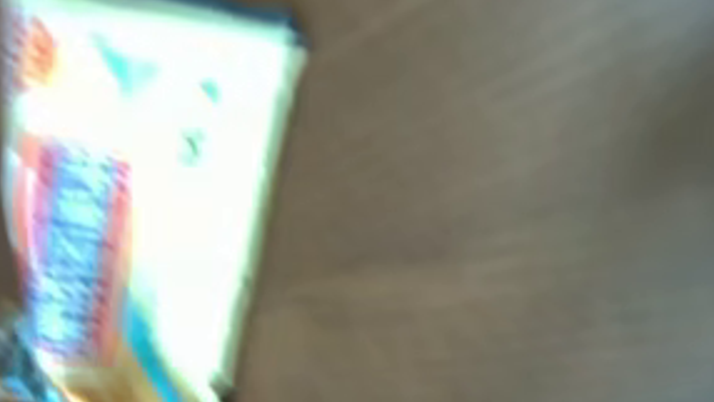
Operator: So how far away from us is the spot at (503,3) in this picture?
A) 0.278 m B) 0.159 m
Robot: A)
Operator: Guess how far the spot at (647,343) is from the lens.
A) 0.399 m B) 0.276 m C) 0.191 m D) 0.577 m
Robot: B)
Operator: From this vantage point, how far off is the spot at (16,196)?
A) 0.197 m B) 0.336 m
Robot: B)
Operator: Which one's further back, the spot at (208,138) or the spot at (622,133)?
A) the spot at (208,138) B) the spot at (622,133)
Robot: A)
Operator: Distance of the spot at (270,111) from the lens?
A) 0.322 m B) 0.162 m
Robot: A)
Operator: Work out how far the spot at (193,111) is from the camera's viewpoint.
A) 0.474 m B) 0.325 m C) 0.153 m D) 0.223 m
Robot: B)
